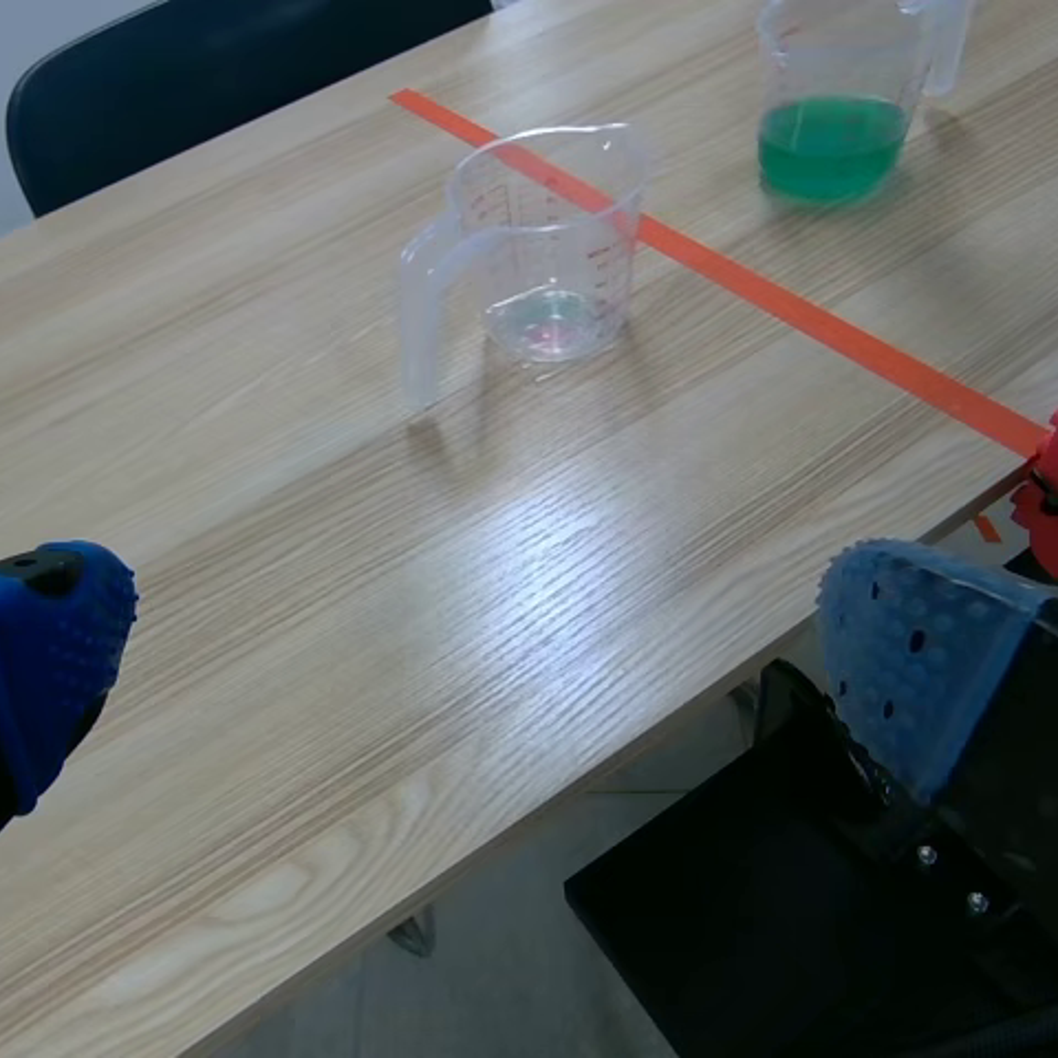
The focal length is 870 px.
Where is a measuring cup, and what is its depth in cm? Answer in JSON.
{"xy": [549, 263], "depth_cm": 39.0}
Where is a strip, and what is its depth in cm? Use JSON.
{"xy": [962, 402], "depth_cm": 37.8}
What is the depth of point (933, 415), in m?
0.377
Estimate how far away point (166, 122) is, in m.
0.693
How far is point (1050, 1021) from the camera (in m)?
0.378
